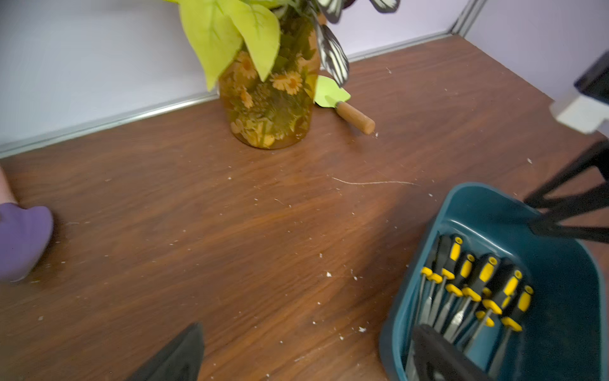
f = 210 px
Q: fingertips—the dark teal storage box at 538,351 distance?
A) 16 cm B) 30 cm C) 54 cm
A: B
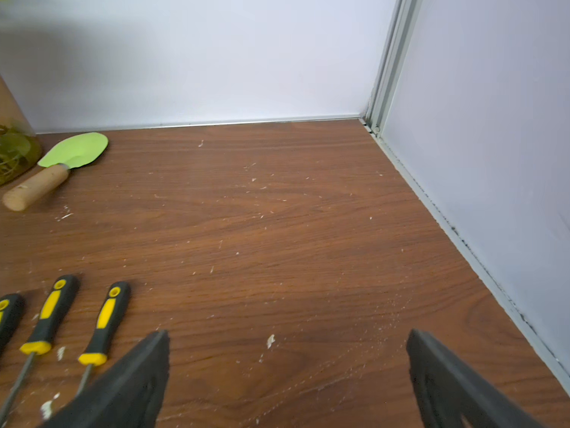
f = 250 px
Q: fingertips—the thin shaft at 3,413 distance?
A) 24 cm B) 16 cm
A: A
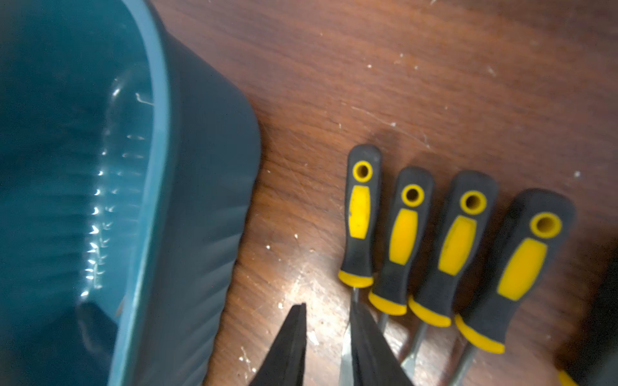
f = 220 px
Q: fingertips—the dark teal storage box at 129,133 distance?
A) 12 cm B) 20 cm
A: B
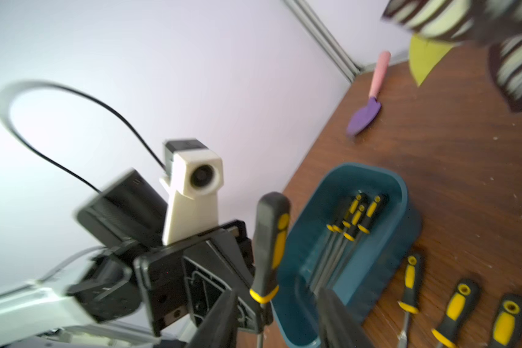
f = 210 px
Q: fingertips—the dark teal storage box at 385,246 distance?
A) 12 cm B) 18 cm C) 26 cm
A: B
